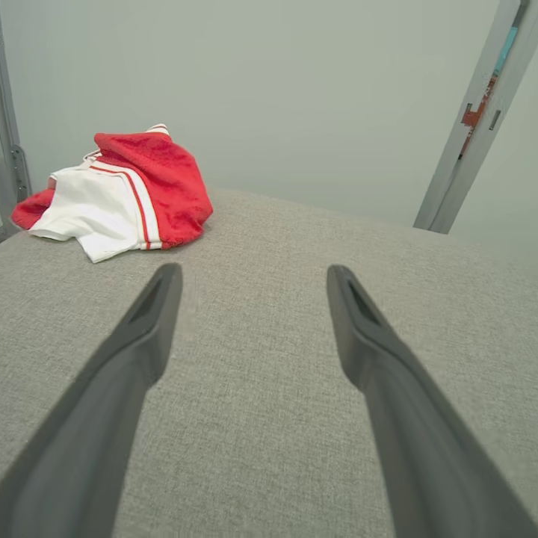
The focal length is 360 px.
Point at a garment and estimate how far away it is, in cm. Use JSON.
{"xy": [125, 202], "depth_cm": 36.4}
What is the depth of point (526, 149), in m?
0.649
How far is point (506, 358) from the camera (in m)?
0.270
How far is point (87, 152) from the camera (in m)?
0.880
